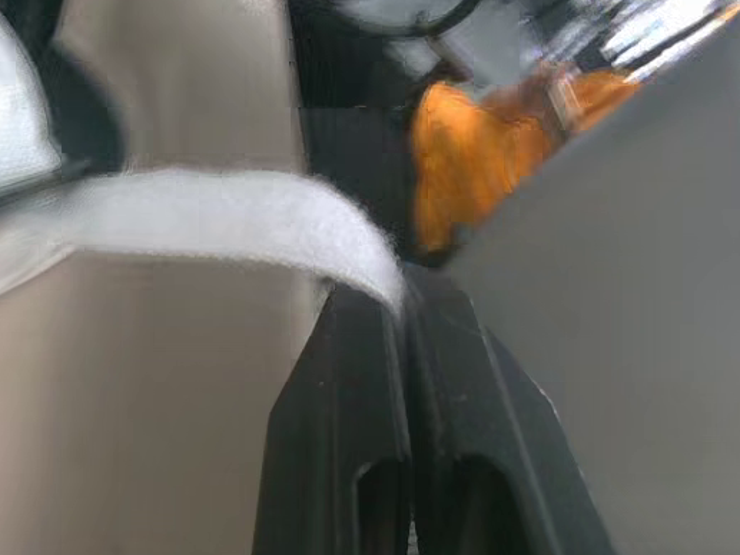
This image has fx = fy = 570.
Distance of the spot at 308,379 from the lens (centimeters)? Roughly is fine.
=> about 7 centimeters
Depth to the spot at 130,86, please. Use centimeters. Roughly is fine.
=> about 21 centimeters
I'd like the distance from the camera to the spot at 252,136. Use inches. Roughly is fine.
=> about 10 inches
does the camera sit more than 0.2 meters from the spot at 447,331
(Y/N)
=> N
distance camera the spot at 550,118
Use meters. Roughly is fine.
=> about 1.01 meters
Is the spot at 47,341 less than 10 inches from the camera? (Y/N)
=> Y
